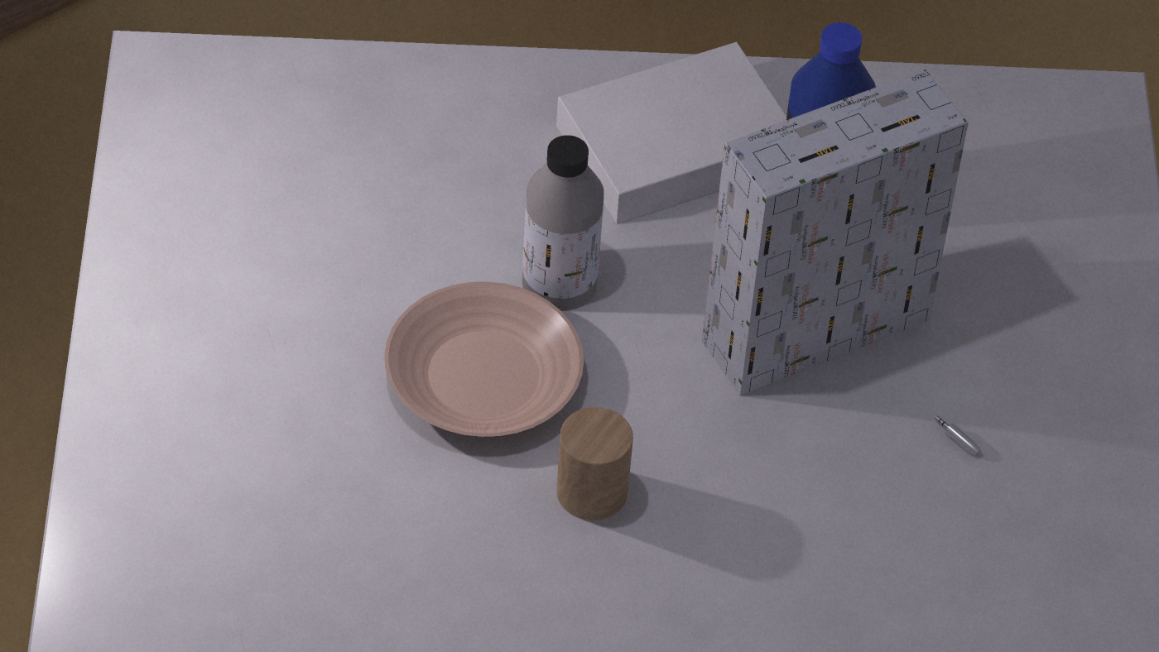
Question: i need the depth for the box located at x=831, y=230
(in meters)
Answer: That's 2.45 meters.

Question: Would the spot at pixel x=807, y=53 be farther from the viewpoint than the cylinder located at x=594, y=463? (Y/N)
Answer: Y

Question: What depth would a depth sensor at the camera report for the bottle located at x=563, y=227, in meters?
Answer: 2.52 meters or so.

